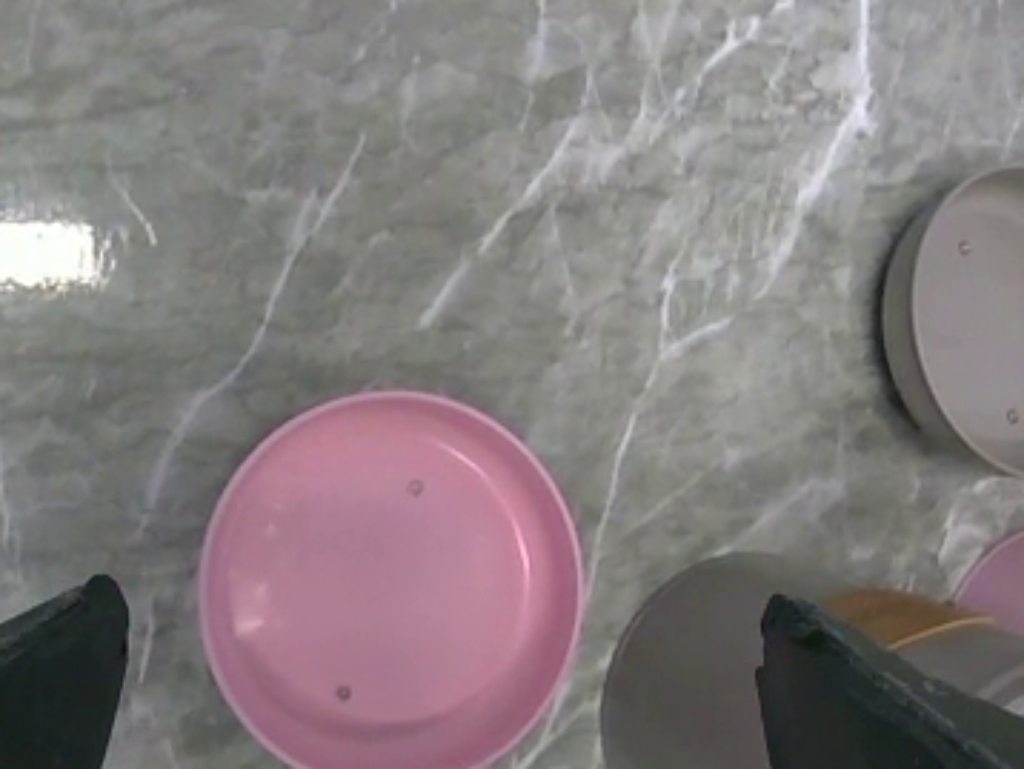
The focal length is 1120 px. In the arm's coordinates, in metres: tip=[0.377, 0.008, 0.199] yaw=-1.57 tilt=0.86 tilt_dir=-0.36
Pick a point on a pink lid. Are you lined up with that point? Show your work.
Pink lid: at (393, 556)
Going straight down, the gripper lands at: (232, 498)
Gap right in the picture ≈ 0.050 m
Gap up in the picture ≈ -0.019 m
Picture right, in the arm's axes = (cos(yaw), sin(yaw)) = (cos(-1.57), sin(-1.57)) = (0.001, -1.000)
Picture up, in the arm's axes = (-sin(yaw), cos(yaw)) = (1.000, 0.001)
Move = gap right × picture right + gap up × picture up = 0.050 × (0.001, -1.000) + (-0.019) × (1.000, 0.001) = (-0.019, -0.050) m
Goal = tip + move = (0.377, 0.008) + (-0.019, -0.050) = (0.358, -0.042) m
Length of the move = √((-0.019)² + (-0.050)²) = 0.053 m
Lined up (within 0.02 m)? 0.053 ≥ 0.02, so no
